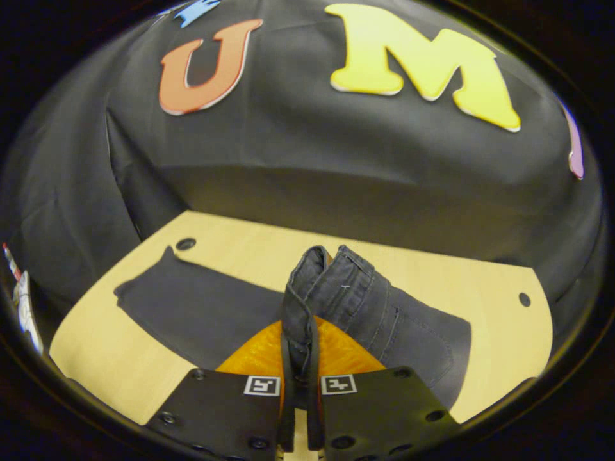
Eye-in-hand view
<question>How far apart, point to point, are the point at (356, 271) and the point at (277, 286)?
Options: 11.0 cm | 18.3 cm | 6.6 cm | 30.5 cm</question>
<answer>18.3 cm</answer>
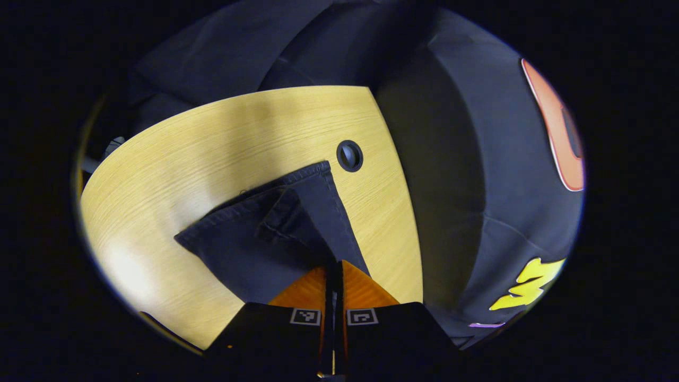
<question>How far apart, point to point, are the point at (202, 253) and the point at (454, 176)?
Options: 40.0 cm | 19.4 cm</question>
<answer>40.0 cm</answer>
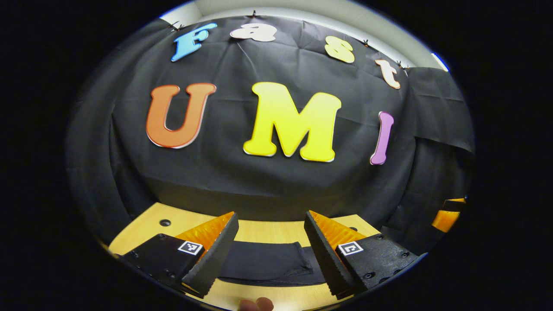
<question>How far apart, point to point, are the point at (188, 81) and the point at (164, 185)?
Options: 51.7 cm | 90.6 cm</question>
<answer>51.7 cm</answer>
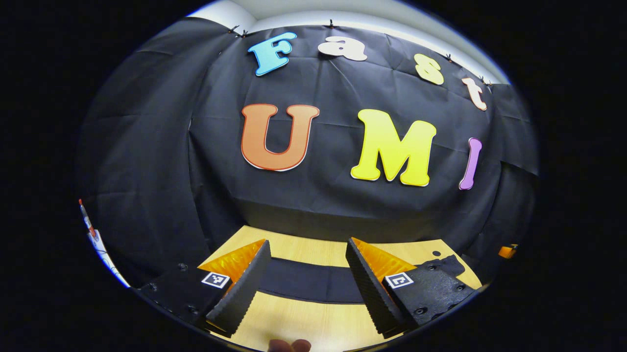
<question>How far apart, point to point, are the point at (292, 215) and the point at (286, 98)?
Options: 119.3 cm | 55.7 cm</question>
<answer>55.7 cm</answer>
